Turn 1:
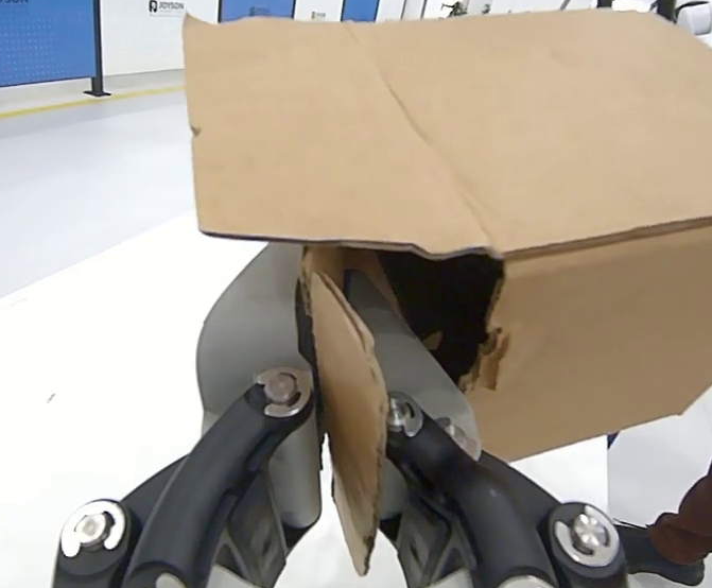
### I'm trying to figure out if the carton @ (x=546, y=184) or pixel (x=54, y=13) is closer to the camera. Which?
carton @ (x=546, y=184)

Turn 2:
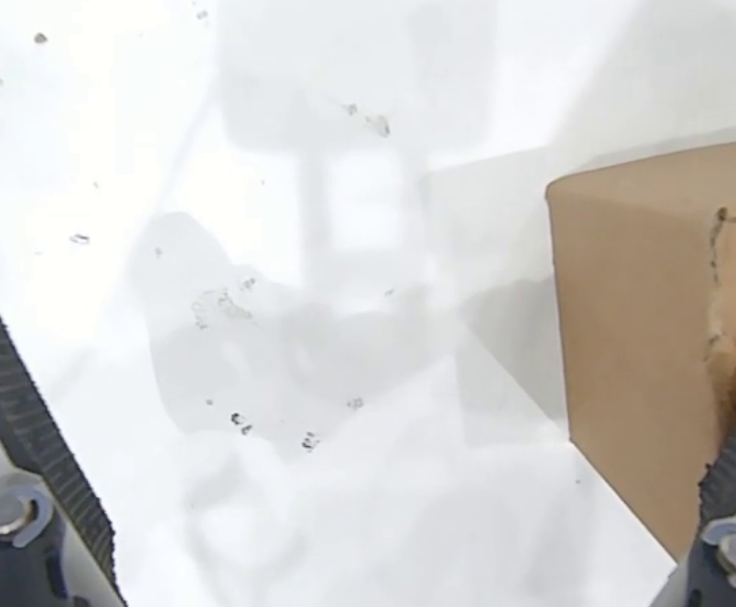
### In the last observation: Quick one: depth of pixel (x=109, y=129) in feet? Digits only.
0.5

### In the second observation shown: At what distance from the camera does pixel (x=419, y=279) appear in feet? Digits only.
0.6

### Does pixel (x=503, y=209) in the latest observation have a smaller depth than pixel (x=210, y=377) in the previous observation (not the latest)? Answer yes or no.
no

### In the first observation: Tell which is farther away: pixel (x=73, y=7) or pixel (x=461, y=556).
pixel (x=73, y=7)

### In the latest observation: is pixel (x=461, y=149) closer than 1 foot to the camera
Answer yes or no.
yes

